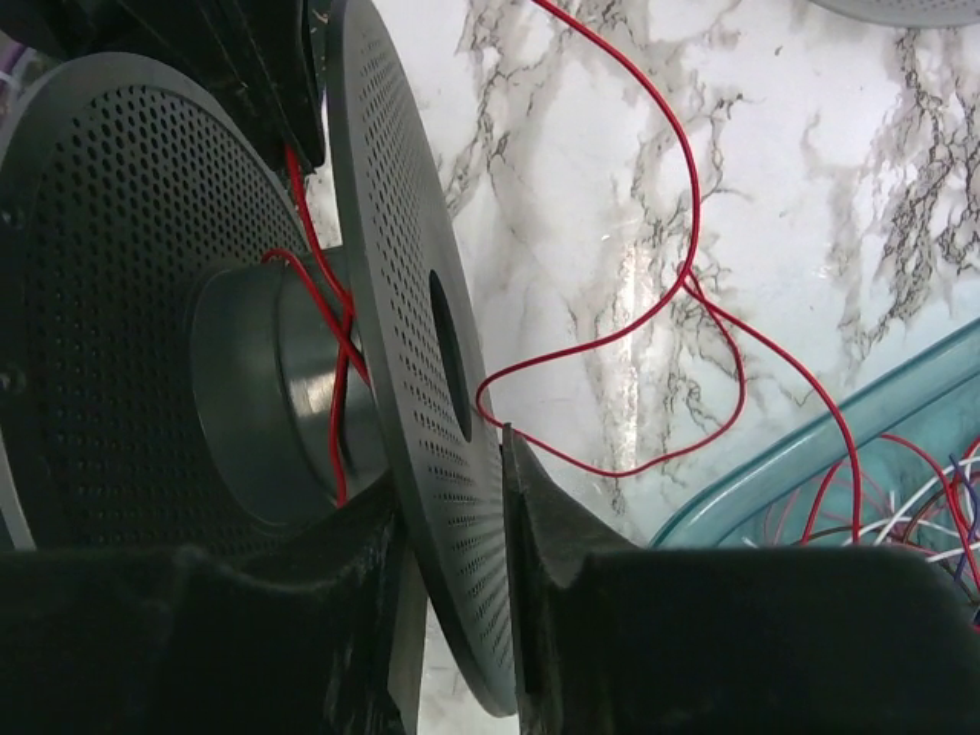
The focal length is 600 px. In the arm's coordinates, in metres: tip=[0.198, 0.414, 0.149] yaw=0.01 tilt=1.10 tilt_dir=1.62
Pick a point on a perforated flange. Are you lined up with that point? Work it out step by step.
Perforated flange: pixel (420, 340)
Where the gripper would land if lowered vertically: (469, 450)
Offset right in the image ≈ -0.008 m
Offset up in the image ≈ 0.019 m
Image right, in the arm's axes = (cos(yaw), sin(yaw)) = (cos(0.01), sin(0.01)) = (1.000, 0.010)
Image up, in the arm's axes = (-sin(yaw), cos(yaw)) = (-0.010, 1.000)
Move = offset right × image right + offset up × image up = -0.008 × (1.000, 0.010) + 0.019 × (-0.010, 1.000) = (-0.008, 0.019) m
Goal = tip + move = (0.198, 0.414) + (-0.008, 0.019) = (0.190, 0.433) m
Distance to move = √((-0.008)² + 0.019²) = 0.021 m
Lined up (within 0.02 m)? 0.021 ≥ 0.02, so no
